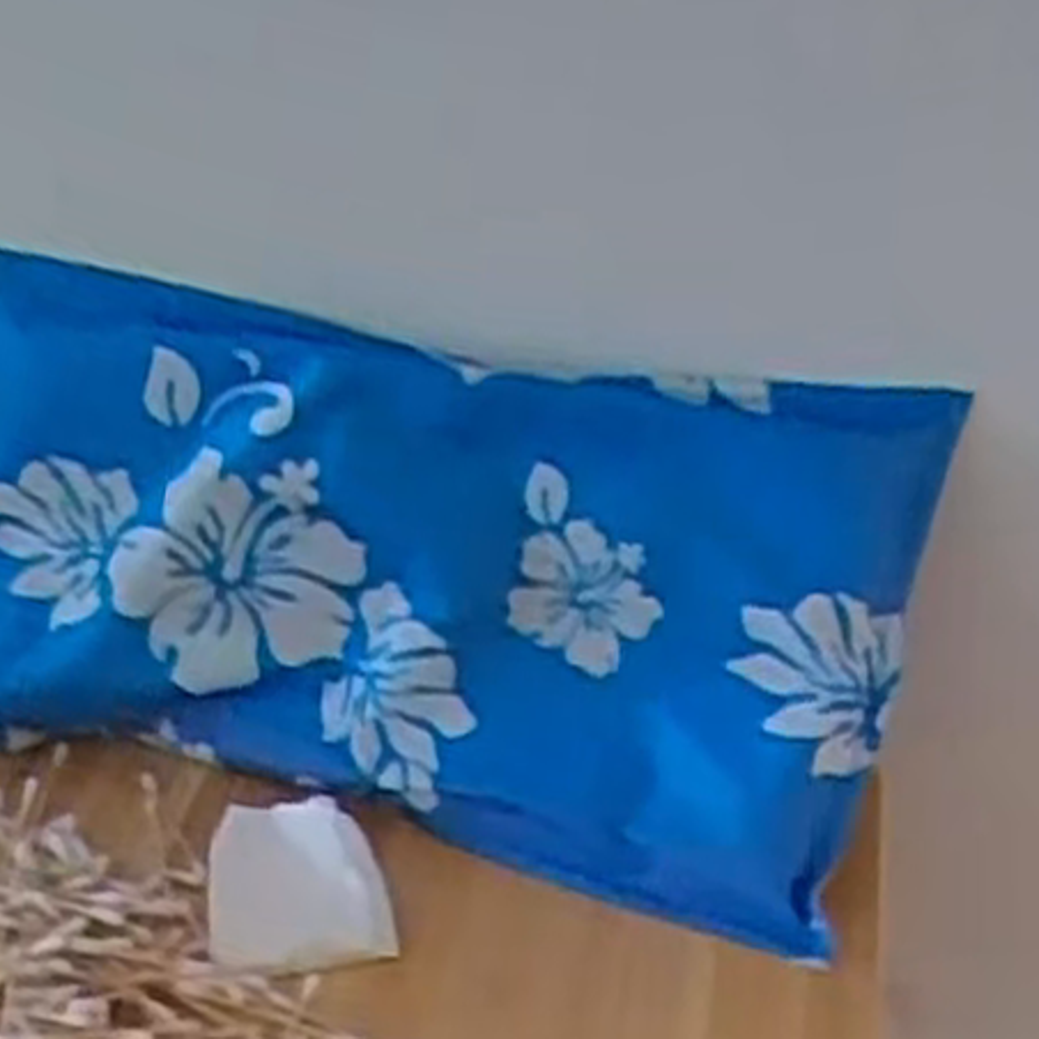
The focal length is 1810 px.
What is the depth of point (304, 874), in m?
0.651
